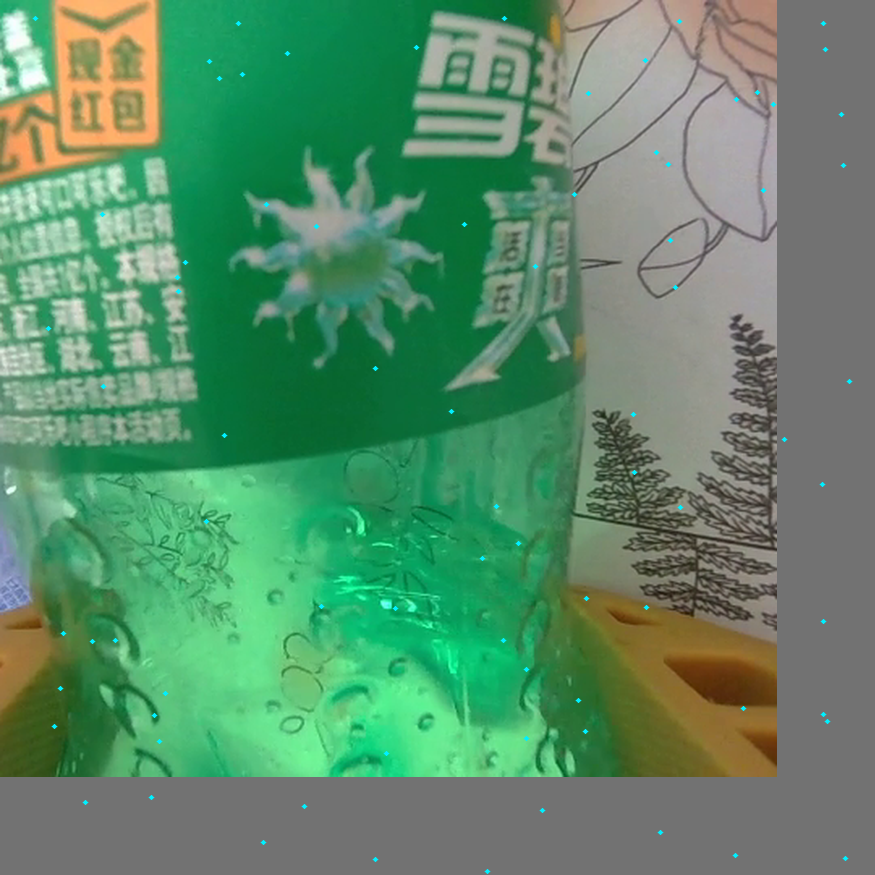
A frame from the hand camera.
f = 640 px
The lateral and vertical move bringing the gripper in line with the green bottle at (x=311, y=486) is 0.2 cm to the left and 3.9 cm up.
